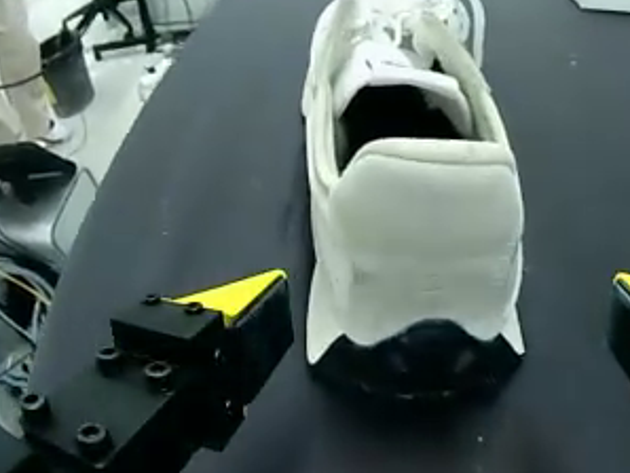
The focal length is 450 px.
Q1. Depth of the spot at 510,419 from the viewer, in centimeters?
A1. ~16.4cm

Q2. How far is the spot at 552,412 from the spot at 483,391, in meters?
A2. ~0.031m

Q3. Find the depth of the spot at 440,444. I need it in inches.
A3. ~6.5in

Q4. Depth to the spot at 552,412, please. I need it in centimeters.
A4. ~16.0cm

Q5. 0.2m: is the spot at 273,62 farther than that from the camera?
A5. yep

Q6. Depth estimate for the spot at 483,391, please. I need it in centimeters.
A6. ~17.3cm

